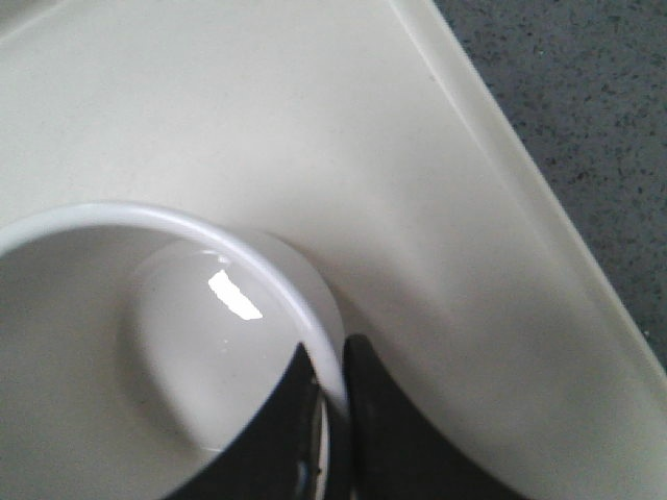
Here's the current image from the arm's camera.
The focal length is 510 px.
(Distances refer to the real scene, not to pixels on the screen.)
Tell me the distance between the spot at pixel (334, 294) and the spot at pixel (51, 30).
approximately 14.2 cm

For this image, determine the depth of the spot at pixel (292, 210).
approximately 19.0 cm

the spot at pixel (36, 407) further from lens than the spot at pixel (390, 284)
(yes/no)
no

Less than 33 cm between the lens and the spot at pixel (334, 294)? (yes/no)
yes

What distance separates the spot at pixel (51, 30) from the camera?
approximately 19.0 cm

